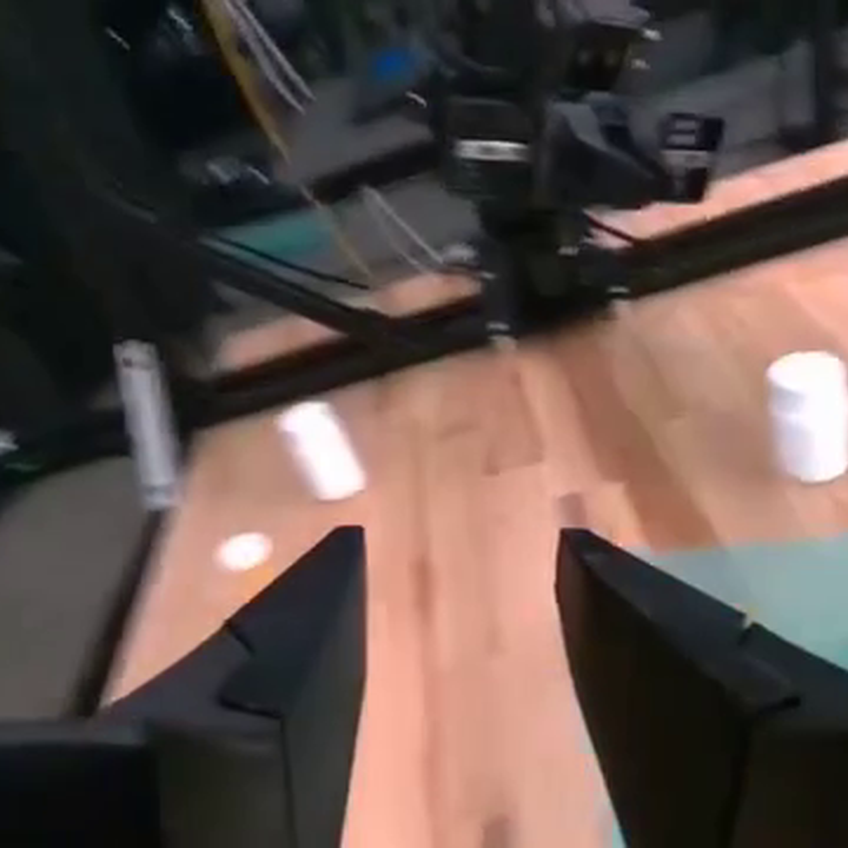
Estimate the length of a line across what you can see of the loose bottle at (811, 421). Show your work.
True size: about 8.0 cm
Edges: (806, 351), (816, 485)
Size in the image = sqrt((816 - 806)^2 + (485 - 351)^2) = 134 px
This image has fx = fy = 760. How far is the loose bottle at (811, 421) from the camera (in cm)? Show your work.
Distance from the camera = focal length * true size / size in the image = 760 * 8.0 / 134 = 45.4 cm
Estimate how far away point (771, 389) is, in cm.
44.0
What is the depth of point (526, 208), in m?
0.633
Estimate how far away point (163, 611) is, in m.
0.561
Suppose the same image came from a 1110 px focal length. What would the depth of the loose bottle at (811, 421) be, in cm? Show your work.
Distance from the camera = focal length * true size / size in the image = 1110 * 8.0 / 134 = 66.3 cm
